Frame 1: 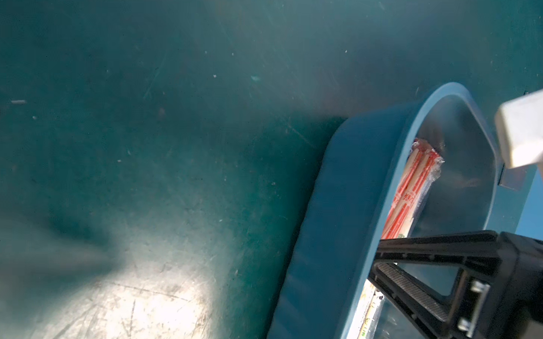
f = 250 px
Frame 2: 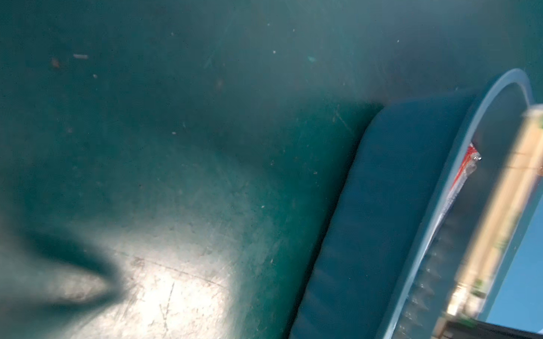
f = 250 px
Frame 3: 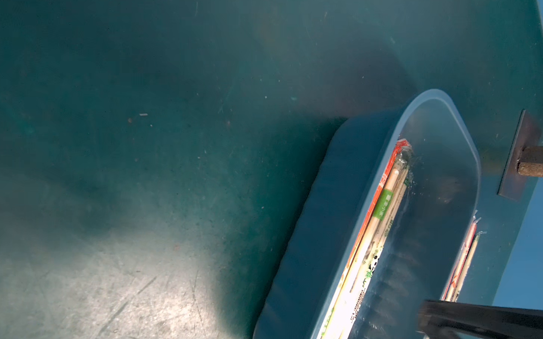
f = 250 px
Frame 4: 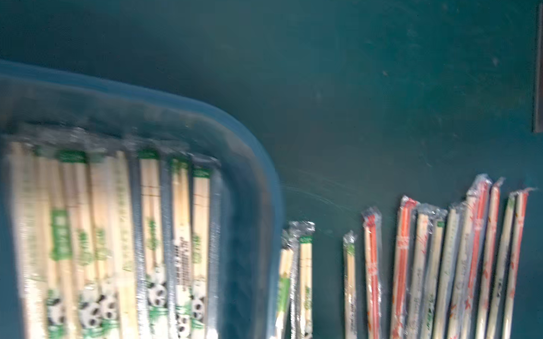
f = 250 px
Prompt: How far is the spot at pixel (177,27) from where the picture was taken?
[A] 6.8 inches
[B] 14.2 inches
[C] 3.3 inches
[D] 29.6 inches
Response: [A] 6.8 inches

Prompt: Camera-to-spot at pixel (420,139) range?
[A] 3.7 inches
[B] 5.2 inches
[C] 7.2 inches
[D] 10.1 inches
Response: [D] 10.1 inches

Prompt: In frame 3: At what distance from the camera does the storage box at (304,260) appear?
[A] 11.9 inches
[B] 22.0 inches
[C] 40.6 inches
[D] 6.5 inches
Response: [D] 6.5 inches

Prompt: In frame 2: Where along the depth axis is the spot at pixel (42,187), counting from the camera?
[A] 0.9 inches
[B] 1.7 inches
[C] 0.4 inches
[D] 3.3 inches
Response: [D] 3.3 inches

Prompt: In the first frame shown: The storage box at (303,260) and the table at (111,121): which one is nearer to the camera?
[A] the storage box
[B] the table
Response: [B] the table

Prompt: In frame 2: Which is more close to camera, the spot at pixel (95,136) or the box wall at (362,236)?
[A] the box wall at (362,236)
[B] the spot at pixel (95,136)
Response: [B] the spot at pixel (95,136)

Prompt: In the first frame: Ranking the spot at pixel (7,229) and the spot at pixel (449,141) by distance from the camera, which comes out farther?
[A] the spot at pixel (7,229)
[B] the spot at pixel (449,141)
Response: [B] the spot at pixel (449,141)

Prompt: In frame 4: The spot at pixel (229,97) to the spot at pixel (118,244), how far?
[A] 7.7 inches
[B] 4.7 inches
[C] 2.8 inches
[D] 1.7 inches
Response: [B] 4.7 inches

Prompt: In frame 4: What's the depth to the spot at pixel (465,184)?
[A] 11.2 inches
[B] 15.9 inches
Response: [A] 11.2 inches

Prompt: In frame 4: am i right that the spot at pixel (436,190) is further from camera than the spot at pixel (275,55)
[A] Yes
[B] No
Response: [A] Yes

